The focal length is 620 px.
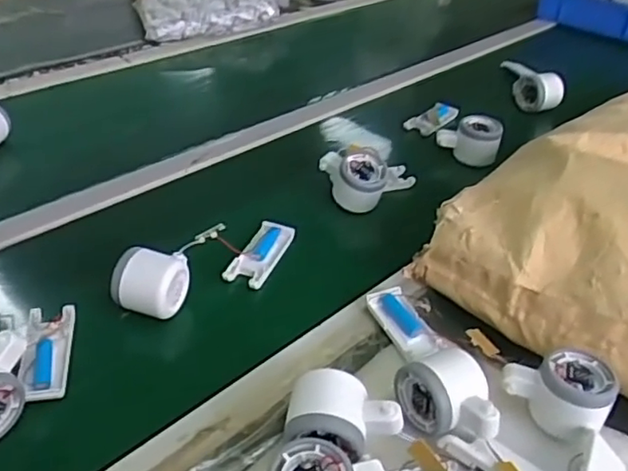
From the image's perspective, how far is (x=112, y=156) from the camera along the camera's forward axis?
86.8 cm

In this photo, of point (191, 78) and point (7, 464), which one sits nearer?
point (7, 464)

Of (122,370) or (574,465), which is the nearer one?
(574,465)

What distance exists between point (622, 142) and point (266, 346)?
0.48m

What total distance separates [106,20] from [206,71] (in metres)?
0.26

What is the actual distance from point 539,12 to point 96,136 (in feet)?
3.21

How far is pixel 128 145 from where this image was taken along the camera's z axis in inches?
34.95

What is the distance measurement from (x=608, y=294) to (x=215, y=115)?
0.66 metres

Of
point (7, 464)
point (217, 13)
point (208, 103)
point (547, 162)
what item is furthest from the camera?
point (217, 13)

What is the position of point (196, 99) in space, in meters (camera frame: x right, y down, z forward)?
(-0.193, -0.224, 1.023)

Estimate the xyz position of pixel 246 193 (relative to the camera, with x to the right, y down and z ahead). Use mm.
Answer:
(-81, -51, 756)

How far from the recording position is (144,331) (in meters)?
0.59

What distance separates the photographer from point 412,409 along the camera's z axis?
0.50 metres

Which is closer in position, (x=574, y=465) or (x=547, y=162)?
(x=574, y=465)

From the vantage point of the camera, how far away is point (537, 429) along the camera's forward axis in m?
0.52

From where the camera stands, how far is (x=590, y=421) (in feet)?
1.58

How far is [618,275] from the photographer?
548mm

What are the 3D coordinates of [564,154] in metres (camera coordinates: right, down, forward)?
(0.272, -0.088, 0.680)

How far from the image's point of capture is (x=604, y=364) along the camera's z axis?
501mm

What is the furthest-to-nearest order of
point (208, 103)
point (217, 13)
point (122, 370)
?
point (217, 13), point (208, 103), point (122, 370)

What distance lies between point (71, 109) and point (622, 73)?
104.7cm

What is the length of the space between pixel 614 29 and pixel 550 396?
1039 millimetres

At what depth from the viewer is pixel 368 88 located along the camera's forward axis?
999mm
